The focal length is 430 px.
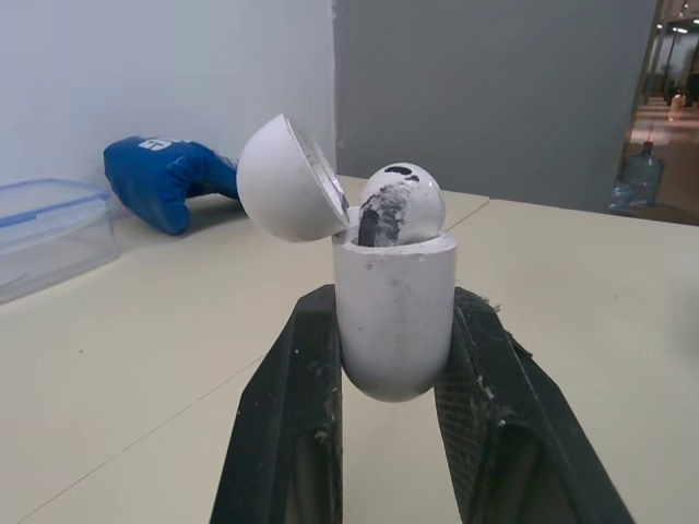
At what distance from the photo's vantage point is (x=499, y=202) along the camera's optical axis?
66.5 centimetres

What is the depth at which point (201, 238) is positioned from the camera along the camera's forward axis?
20.27 inches

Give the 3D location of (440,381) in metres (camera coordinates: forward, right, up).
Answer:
(0.077, 0.016, -0.022)

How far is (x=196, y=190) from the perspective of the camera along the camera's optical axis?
0.575 m

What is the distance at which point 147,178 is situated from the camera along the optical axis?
1.692ft

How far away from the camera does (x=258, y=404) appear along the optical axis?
61 mm

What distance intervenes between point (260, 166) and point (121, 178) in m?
0.568

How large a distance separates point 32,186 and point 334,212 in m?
0.558

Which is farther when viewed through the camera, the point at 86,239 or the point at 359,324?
the point at 86,239

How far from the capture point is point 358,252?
0.068 metres

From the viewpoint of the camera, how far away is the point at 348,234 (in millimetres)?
72

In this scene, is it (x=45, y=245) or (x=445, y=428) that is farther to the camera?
(x=45, y=245)

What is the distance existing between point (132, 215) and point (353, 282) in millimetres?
608

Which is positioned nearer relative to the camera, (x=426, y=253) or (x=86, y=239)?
(x=426, y=253)

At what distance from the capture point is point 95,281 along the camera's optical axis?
415mm

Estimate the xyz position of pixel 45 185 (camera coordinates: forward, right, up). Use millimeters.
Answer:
(504, -365, 91)

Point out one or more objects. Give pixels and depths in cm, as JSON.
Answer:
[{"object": "earbud case", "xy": [393, 333], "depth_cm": 6.9}]
